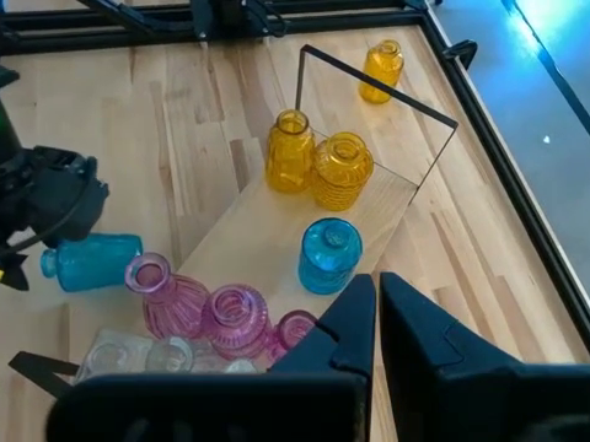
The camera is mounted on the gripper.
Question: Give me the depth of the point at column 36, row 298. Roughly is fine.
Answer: 20 inches

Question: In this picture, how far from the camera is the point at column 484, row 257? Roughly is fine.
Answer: 22 inches

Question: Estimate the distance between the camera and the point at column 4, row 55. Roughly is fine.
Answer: 27 inches

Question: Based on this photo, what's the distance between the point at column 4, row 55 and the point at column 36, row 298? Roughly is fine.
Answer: 16 inches

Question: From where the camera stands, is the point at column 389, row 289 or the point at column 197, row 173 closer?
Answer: the point at column 389, row 289

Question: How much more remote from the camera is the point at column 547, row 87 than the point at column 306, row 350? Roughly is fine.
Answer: 73 inches

